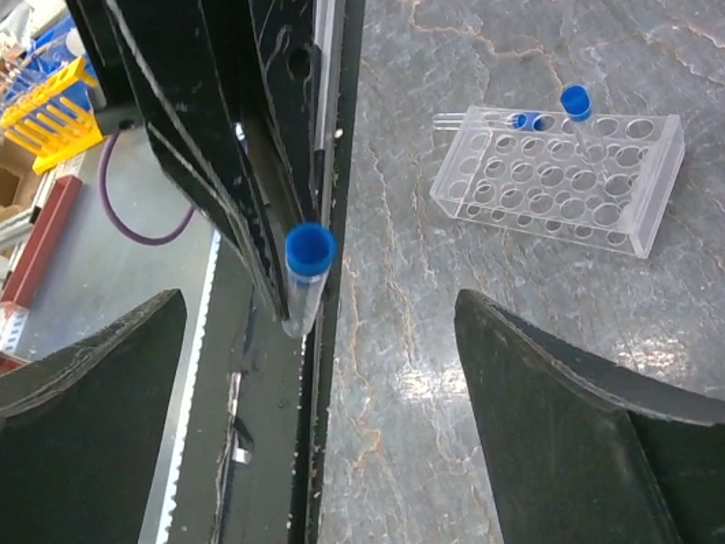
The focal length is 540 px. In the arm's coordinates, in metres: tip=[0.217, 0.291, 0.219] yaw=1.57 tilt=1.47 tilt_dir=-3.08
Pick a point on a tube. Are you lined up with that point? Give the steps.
Tube: at (306, 269)
Spot straight below the gripper: (522, 441)
Error right in the picture ≈ 0.002 m
Error up in the picture ≈ 0.006 m
Picture right, in the arm's axes = (cos(yaw), sin(yaw)) = (cos(1.57), sin(1.57)) = (0.001, 1.000)
Picture up, in the arm's axes = (-sin(yaw), cos(yaw)) = (-1.000, 0.001)
Move = error right × picture right + error up × picture up = 0.002 × (0.001, 1.000) + 0.006 × (-1.000, 0.001) = (-0.006, 0.002) m
Goal = tip + move = (0.217, 0.291) + (-0.006, 0.002) = (0.211, 0.293) m
Distance to move = √((-0.006)² + 0.002²) = 0.006 m
Lined up (within 0.02 m)? 0.006 < 0.02, so yes
